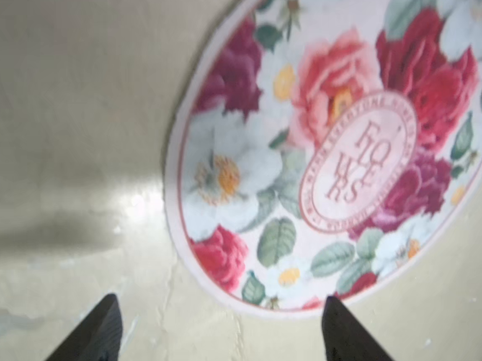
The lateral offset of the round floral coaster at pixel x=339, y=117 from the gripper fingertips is 4.3 cm to the right.
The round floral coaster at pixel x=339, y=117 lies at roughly 11.5 cm from the camera.
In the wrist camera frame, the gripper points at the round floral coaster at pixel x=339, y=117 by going up.
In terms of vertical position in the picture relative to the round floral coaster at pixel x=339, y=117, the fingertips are further down.
